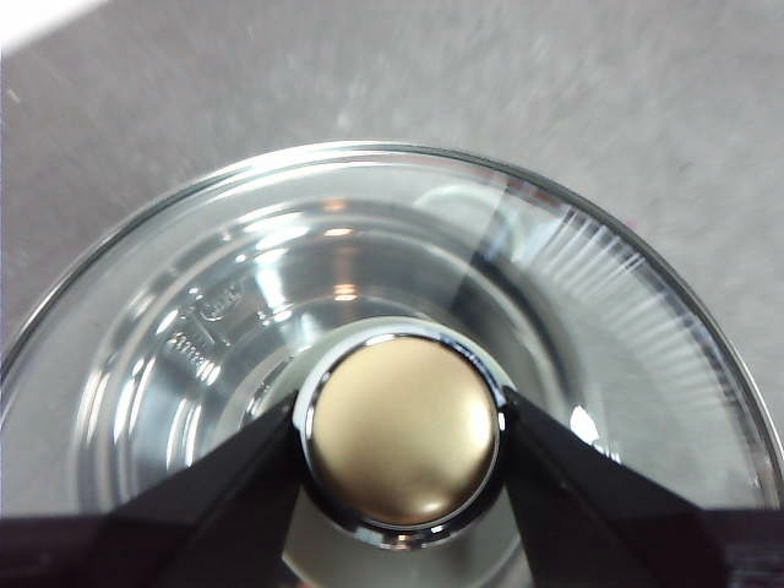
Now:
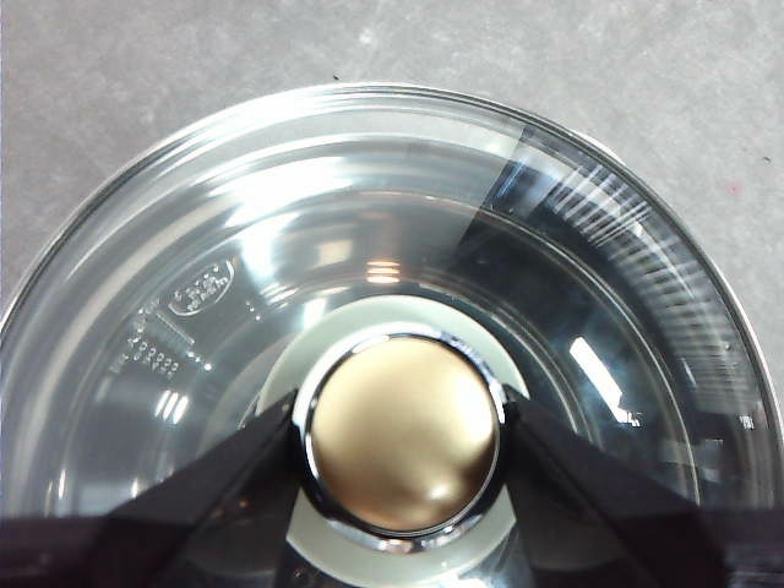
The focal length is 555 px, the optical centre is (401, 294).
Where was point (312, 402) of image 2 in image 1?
moved
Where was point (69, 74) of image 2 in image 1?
[112, 154]
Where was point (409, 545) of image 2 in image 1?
moved
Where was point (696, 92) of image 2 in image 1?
[600, 152]
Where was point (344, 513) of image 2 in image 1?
moved
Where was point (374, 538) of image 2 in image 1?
moved
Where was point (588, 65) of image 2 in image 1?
[515, 135]
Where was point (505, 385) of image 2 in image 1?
moved
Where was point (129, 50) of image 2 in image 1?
[159, 135]
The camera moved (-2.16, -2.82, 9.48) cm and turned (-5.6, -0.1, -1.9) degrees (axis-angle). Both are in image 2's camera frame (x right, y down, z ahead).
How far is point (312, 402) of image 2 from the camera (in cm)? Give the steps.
Match in image 1: it moved, so can't triangulate
Estimated depth ~ 11.0 cm
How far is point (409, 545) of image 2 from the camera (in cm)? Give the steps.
Match in image 1: it moved, so can't triangulate
Estimated depth ~ 10.1 cm
